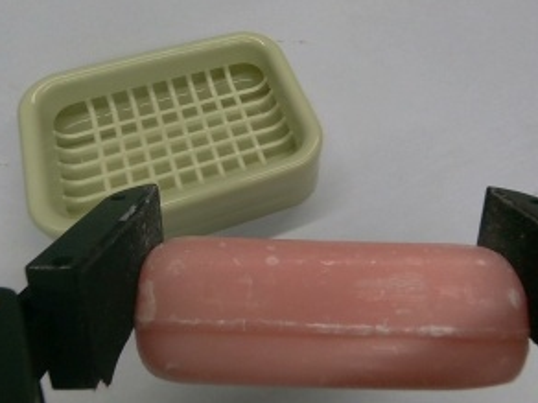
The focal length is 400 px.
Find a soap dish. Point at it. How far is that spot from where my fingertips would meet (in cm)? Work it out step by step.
Where the fingertips would meet: at (316, 207), depth ~ 11.2 cm
Soap dish: at (187, 118), depth ~ 19.1 cm
Forward = object depth - fingertip depth = 19.1 - 11.2 = 7.9 cm
Right of the fingertips ~ -5.4 cm
Down from the fingertips ~ -3.8 cm
Distance = sqrt(forward**2 + right**2 + down**2) = sqrt(7.9**2 + (-5.4)**2 + (-3.8)**2) = 10.3 cm
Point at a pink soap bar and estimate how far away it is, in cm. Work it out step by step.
Position in the image: (295, 313)
Edge pixels: (137, 308), (526, 320)
Span in the image = sqrt((526 - 137)**2 + (320 - 308)**2) = 389 px
Actual span ~ 7.4 cm
Depth = focal length * actual span / span in the image = 400 * 7.4 / 389 = 7.6 cm
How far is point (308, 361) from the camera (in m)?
0.074
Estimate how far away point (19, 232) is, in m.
0.177
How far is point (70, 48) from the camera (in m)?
0.230
